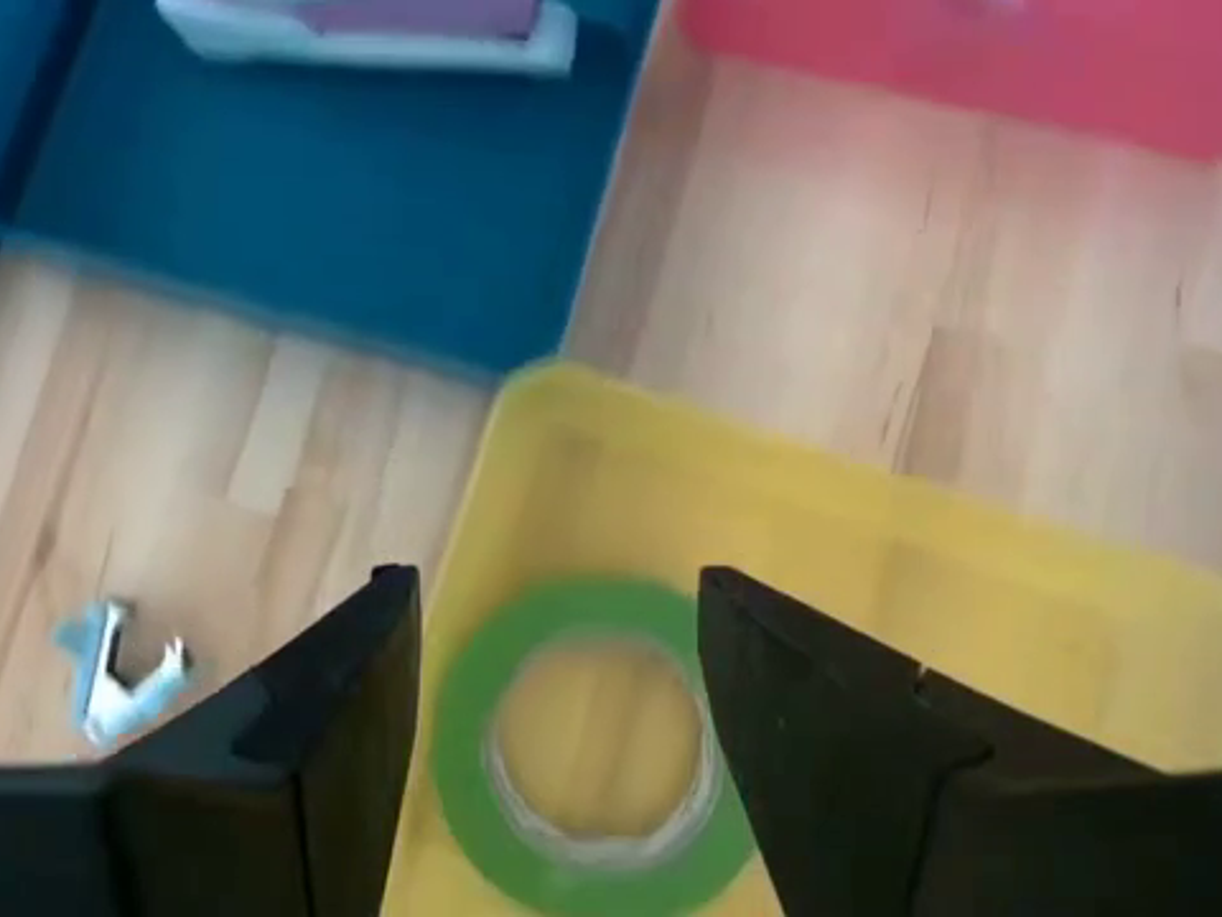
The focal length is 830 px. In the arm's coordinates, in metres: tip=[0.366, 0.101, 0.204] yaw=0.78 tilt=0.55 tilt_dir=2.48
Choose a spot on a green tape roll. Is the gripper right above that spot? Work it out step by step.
Green tape roll: at (581, 610)
Spot straight below the gripper: (562, 625)
Gap right in the picture ≈ 0.006 m
Gap up in the picture ≈ 0.005 m
Picture right, in the arm's axes = (cos(yaw), sin(yaw)) = (cos(0.78), sin(0.78)) = (0.711, 0.703)
Picture up, in the arm's axes = (-sin(yaw), cos(yaw)) = (-0.703, 0.711)
Move = gap right * picture right + gap up * picture up = 0.006 * (0.711, 0.703) + 0.005 * (-0.703, 0.711) = (0.001, 0.008) m
New position = tip + move = (0.366, 0.101) + (0.001, 0.008) = (0.367, 0.109) m
Length of the move = sqrt(0.001^2 + 0.008^2) = 0.008 m
Lined up (within 0.02 m)? 0.008 < 0.02, so yes
